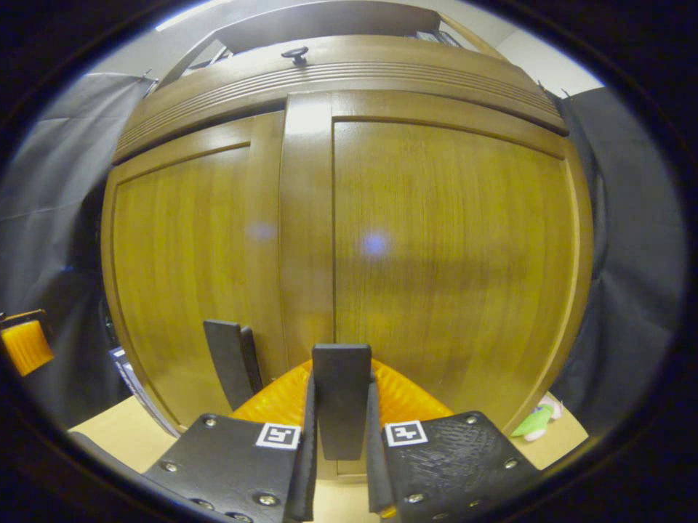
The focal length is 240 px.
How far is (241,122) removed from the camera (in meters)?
0.15

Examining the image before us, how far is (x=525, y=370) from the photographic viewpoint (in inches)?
6.10

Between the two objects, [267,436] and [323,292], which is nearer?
[267,436]

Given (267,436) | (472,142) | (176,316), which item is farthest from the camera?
(176,316)

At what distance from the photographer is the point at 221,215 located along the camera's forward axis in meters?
0.17

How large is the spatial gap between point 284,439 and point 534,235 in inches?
8.24

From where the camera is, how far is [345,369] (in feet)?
0.35

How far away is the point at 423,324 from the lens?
0.502 feet

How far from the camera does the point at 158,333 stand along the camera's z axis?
0.602ft

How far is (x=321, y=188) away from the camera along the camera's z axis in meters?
0.14

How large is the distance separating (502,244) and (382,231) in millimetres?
91

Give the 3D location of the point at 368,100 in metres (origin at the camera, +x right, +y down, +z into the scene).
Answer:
(0.016, -0.134, 0.133)

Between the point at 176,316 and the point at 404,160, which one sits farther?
the point at 176,316

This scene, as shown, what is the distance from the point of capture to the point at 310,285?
0.15 meters

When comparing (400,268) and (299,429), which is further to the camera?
(400,268)

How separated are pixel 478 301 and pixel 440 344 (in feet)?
0.15

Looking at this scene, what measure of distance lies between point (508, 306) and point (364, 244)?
0.13m

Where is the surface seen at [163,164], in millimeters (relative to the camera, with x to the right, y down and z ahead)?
(-181, -111, 158)

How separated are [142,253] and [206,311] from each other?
10.7 centimetres

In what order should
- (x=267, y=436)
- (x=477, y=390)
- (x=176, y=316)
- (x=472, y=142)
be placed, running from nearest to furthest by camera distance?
(x=267, y=436), (x=472, y=142), (x=477, y=390), (x=176, y=316)

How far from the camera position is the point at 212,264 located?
170mm

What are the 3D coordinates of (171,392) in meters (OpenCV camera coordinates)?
(-0.233, 0.197, 0.195)

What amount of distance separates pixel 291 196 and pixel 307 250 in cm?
4.2
